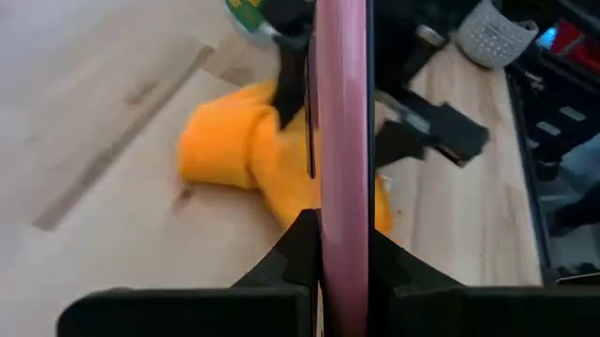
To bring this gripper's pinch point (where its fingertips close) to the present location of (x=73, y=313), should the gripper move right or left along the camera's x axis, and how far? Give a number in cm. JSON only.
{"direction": "left", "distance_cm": 3.9}

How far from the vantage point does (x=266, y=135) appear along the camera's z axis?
20.5 centimetres

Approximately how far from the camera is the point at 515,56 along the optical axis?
1.444 feet

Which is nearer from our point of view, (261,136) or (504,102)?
(261,136)

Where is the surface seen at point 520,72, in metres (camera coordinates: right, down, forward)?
(0.370, -0.169, 0.509)

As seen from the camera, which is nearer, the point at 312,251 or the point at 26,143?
the point at 312,251

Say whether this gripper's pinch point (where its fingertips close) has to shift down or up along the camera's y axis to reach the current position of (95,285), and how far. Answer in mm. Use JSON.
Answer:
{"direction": "down", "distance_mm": 42}

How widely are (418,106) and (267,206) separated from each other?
0.122m

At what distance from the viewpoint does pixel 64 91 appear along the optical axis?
0.685 ft

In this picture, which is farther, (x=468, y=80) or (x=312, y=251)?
(x=468, y=80)

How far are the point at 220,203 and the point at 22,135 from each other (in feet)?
0.416

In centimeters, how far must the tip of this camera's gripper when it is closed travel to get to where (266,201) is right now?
11.9

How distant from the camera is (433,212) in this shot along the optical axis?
27.7 cm

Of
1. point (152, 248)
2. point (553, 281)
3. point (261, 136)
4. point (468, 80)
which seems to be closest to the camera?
point (152, 248)

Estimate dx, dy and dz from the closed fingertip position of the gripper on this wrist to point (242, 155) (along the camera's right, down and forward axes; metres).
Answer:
(-0.050, -0.030, 0.090)

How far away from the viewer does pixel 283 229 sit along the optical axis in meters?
0.216

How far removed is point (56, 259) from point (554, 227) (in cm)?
173.2

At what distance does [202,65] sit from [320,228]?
0.231m

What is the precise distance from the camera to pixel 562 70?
0.519m

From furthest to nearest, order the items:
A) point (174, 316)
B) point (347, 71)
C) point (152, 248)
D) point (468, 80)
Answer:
point (468, 80), point (152, 248), point (347, 71), point (174, 316)

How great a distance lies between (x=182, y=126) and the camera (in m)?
0.228

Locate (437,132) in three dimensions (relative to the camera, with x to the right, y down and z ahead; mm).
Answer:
(79, -23, 178)

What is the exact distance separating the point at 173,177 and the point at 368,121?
0.176m

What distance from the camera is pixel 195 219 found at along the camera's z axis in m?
0.198

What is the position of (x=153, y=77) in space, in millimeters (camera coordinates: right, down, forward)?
(-119, -76, 241)

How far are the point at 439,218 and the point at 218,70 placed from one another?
0.239 m

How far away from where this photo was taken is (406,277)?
2.40 inches
